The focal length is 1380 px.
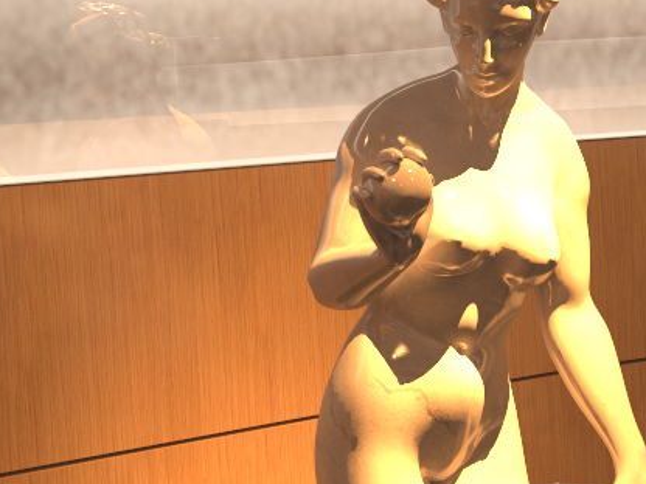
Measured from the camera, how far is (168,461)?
2623 mm

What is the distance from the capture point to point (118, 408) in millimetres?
2557

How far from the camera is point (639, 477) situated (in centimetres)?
227

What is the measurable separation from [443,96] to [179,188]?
620 millimetres

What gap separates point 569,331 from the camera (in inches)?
90.6

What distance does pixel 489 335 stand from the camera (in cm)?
224

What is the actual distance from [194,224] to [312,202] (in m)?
0.27

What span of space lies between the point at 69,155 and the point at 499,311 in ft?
2.70

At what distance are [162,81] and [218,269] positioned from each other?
38 cm

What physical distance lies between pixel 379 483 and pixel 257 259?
2.21ft

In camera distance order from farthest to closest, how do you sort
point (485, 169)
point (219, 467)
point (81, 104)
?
point (219, 467) → point (81, 104) → point (485, 169)

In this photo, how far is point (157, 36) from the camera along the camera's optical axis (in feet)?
8.40

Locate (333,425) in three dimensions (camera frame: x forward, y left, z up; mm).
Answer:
(2204, -14, -290)

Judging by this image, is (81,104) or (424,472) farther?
(81,104)

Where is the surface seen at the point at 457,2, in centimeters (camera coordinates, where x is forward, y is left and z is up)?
(208, -20, 36)

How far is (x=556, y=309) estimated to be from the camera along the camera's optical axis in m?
2.31

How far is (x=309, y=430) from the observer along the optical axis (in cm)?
280

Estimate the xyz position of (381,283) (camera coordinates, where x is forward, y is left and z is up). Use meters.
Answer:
(2.01, -0.08, -0.06)

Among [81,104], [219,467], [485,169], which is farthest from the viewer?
[219,467]

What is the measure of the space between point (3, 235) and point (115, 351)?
314mm

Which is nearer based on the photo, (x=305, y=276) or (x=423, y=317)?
(x=423, y=317)

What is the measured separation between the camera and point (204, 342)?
2651 mm

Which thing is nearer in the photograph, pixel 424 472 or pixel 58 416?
pixel 424 472
